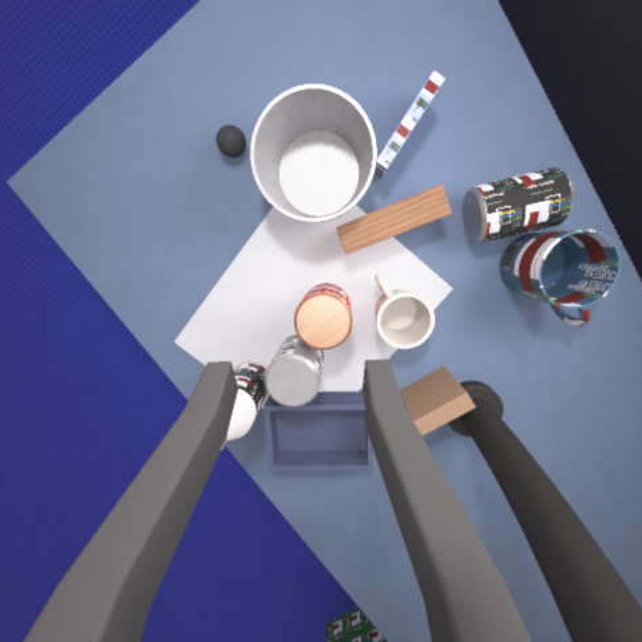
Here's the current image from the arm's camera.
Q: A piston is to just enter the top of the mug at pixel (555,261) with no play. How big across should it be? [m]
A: 0.088 meters.
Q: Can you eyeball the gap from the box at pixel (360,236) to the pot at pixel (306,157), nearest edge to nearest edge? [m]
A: 0.010 meters.
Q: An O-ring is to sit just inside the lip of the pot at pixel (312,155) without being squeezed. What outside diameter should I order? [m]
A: 0.134 meters.
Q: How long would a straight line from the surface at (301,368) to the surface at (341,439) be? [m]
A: 0.201 meters.
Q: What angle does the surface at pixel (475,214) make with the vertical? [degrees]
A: 1°.
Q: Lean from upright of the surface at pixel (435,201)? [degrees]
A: 90°.
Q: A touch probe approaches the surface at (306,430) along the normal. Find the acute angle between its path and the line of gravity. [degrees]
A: 0°.
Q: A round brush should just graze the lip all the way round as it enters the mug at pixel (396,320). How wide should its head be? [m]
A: 0.067 meters.
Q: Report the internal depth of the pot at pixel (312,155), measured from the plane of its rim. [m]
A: 0.101 meters.
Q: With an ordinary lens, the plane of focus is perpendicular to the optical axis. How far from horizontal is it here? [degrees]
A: 13°.
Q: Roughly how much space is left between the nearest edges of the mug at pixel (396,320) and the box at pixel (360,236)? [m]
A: 0.041 meters.
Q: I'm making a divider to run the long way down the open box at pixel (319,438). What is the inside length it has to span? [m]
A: 0.150 meters.
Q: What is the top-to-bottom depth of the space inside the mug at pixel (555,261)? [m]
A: 0.095 meters.
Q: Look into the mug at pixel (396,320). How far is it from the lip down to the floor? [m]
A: 0.070 meters.
